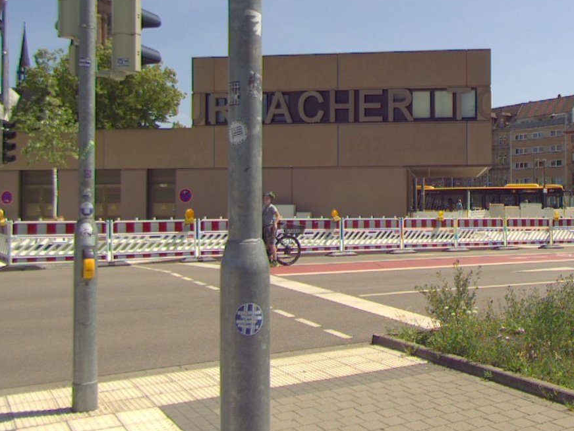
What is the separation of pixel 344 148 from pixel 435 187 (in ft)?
79.5

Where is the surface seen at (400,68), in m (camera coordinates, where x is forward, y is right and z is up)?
(26.72, 4.76, 5.90)

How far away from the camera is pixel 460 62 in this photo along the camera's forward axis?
2608cm

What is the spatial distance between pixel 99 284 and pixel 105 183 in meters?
20.0

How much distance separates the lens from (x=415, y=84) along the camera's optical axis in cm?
2676

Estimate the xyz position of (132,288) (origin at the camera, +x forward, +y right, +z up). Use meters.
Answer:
(10.69, -2.40, -1.09)

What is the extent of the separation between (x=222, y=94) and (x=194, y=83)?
2755 cm

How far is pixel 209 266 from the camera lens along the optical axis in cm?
1382

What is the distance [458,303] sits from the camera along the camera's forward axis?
673cm

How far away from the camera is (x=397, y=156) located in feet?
88.0

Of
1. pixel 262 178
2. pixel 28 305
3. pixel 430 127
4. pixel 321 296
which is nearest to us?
pixel 28 305

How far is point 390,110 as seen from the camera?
2939 cm

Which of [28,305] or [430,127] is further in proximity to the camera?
[430,127]

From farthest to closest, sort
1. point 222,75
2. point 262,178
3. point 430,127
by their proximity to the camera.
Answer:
1. point 262,178
2. point 430,127
3. point 222,75

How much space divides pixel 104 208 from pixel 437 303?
25.6 meters

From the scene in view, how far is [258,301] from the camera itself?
30.4ft

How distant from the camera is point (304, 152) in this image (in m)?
27.7

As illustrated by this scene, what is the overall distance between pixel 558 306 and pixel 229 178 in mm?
4462

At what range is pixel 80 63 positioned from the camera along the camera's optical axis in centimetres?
481

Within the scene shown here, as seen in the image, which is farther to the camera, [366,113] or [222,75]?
[366,113]

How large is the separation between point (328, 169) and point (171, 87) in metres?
52.4

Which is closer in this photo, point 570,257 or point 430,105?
point 570,257

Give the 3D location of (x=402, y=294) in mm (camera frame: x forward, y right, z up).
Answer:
(9929, 1791, -1169)
